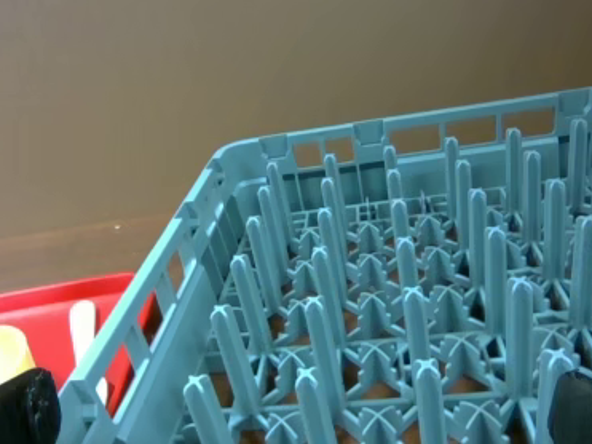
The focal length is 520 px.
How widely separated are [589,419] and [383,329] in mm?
286

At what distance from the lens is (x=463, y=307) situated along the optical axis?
0.357 meters

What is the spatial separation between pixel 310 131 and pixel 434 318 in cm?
21.6

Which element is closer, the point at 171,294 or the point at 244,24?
the point at 171,294

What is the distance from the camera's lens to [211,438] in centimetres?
24.6

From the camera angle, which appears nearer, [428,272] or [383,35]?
[428,272]

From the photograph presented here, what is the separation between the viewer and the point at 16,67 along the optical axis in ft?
1.906

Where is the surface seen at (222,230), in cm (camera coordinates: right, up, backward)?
(-6.3, -0.7, -45.3)

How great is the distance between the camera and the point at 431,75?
0.566 meters

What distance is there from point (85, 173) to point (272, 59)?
0.268 m

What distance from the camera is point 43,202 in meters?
0.652

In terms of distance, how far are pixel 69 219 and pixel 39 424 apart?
62.1 centimetres

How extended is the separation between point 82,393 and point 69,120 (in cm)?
44.6

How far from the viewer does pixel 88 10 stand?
0.552m

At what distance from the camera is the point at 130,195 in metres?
0.643

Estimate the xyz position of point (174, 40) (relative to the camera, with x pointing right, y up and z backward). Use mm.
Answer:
(-132, 198, -561)

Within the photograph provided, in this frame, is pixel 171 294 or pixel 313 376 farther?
pixel 171 294

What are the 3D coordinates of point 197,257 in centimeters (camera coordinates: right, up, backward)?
(-7.4, -2.7, -39.4)

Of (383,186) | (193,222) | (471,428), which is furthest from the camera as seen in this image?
(383,186)

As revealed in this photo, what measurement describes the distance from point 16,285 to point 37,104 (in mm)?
207

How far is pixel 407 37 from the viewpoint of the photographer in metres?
0.550

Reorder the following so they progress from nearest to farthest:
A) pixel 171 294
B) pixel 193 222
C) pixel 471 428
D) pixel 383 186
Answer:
pixel 471 428, pixel 171 294, pixel 193 222, pixel 383 186

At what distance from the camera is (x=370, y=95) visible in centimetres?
57.8
